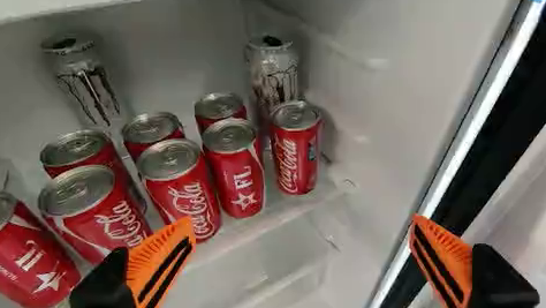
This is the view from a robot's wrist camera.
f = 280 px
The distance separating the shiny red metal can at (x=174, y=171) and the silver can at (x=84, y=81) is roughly 18.6 centimeters.
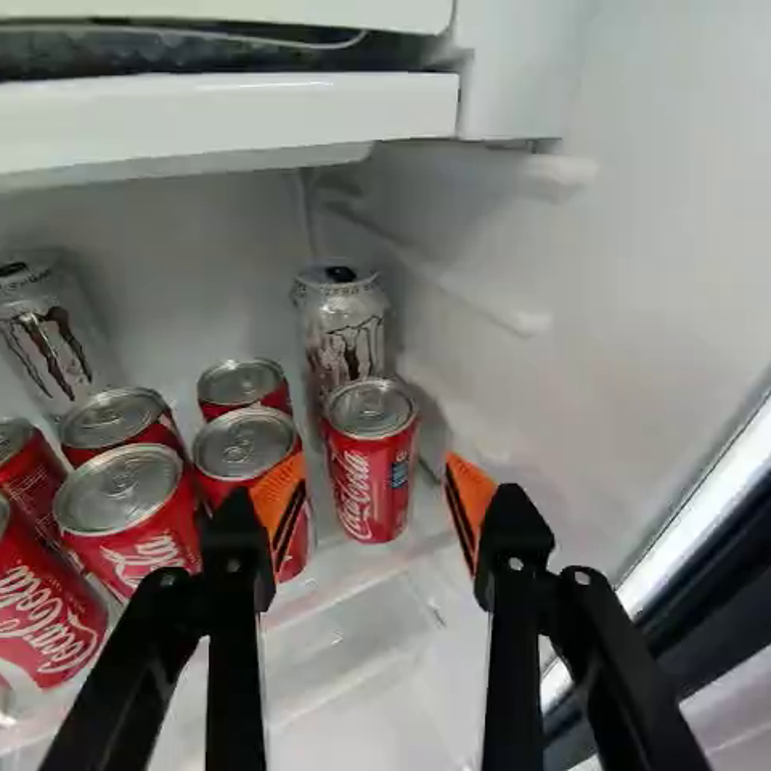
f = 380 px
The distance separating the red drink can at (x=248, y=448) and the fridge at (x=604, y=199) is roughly 18.4 centimeters.
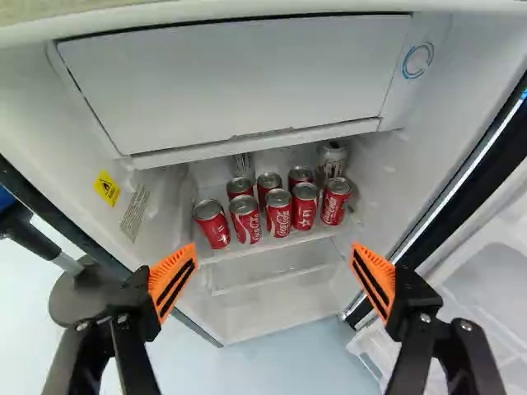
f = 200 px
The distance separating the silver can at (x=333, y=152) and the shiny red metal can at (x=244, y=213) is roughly 22.5 centimeters.
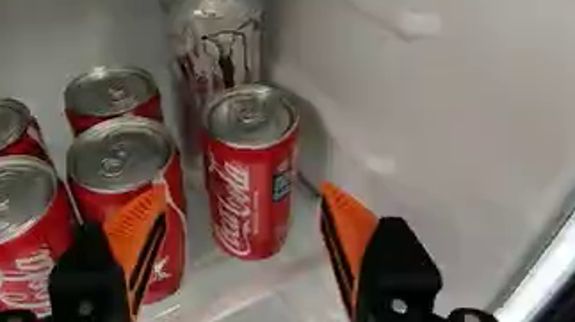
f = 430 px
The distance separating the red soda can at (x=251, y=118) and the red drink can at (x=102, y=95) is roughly 9.0 centimeters.
